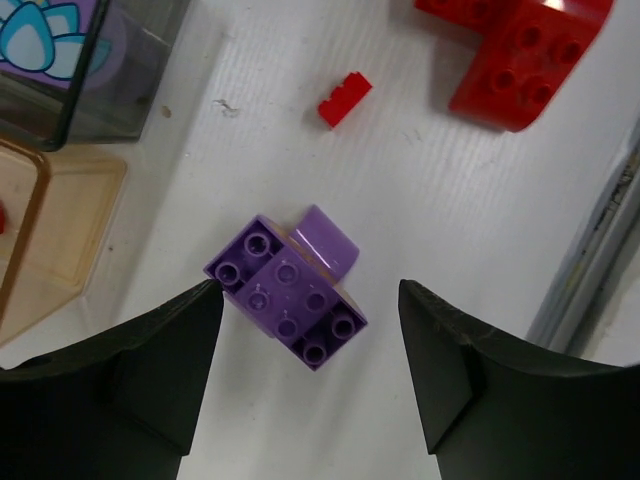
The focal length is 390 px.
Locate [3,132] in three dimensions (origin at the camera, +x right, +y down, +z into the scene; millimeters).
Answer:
(-94, -33, 114)

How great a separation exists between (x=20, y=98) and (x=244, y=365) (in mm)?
159

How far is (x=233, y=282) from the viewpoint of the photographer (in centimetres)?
15.1

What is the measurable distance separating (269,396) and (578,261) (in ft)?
0.575

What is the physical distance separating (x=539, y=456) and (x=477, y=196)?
0.147m

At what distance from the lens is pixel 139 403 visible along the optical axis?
0.283ft

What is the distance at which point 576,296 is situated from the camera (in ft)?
0.667

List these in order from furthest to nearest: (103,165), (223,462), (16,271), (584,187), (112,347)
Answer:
(223,462), (584,187), (103,165), (16,271), (112,347)

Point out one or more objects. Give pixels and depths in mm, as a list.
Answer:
- bright red L-shaped brick (520, 56): 145 mm
- tiny red brick (342, 97): 163 mm
- light purple studded block (291, 305): 155 mm

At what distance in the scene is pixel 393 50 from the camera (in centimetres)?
17.3

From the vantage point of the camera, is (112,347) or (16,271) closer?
(112,347)

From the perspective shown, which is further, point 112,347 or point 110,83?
point 110,83

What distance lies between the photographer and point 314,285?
0.153 metres

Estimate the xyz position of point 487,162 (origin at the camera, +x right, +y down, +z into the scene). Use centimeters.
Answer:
(7.8, -4.0, 18.5)

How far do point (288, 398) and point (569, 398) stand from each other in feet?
0.589

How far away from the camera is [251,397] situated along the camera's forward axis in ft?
0.681

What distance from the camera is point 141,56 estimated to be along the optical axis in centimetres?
14.9

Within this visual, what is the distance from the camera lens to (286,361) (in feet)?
0.668
